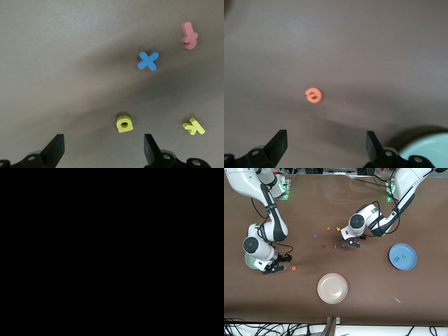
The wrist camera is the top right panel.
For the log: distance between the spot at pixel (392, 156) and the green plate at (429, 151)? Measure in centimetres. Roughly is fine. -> I'd say 18 cm.
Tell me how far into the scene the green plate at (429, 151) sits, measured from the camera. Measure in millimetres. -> It's about 226 mm away.
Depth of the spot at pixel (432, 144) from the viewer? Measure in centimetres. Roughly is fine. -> Estimated at 22 cm.
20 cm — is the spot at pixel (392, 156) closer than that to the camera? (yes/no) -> yes
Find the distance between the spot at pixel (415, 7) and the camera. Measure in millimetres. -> Approximately 206 mm.
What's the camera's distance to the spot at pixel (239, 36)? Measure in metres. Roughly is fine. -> Its depth is about 0.23 m.
